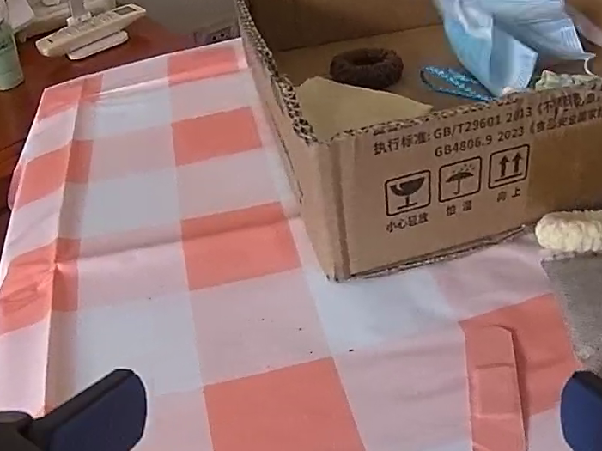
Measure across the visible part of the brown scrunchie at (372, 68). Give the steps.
Real size ≈ 4.6 cm
Opposite edges: (330, 69), (403, 69)
Size in the image = 403 - 330 = 73 px
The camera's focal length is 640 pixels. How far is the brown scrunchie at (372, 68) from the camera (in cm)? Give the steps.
Distance from the camera = focal length · real size / size in the image = 640 · 4.6 / 73 = 40.3 cm
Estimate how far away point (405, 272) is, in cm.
28.8
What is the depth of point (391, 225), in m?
0.269
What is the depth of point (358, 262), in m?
0.276
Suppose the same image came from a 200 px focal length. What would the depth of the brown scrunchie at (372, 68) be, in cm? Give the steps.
Distance from the camera = focal length · real size / size in the image = 200 · 4.6 / 73 = 12.6 cm
